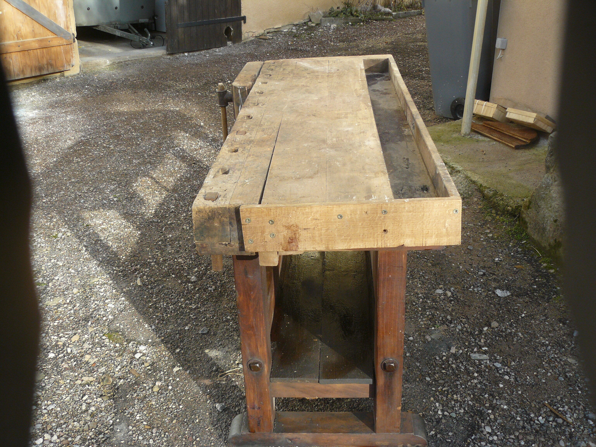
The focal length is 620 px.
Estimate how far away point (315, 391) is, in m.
1.861
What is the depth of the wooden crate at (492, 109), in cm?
451.5
